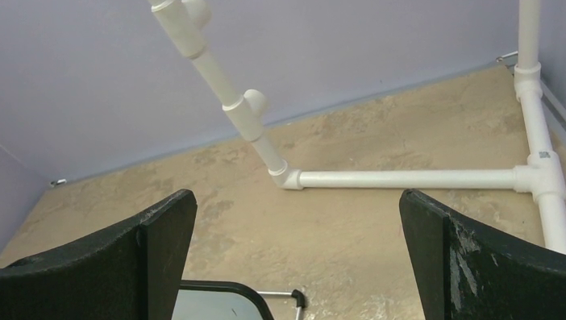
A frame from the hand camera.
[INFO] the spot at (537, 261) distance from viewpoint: 7.0 centimetres
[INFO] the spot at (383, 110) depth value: 62.9 centimetres
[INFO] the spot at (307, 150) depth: 63.7 centimetres
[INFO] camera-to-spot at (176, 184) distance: 72.7 centimetres
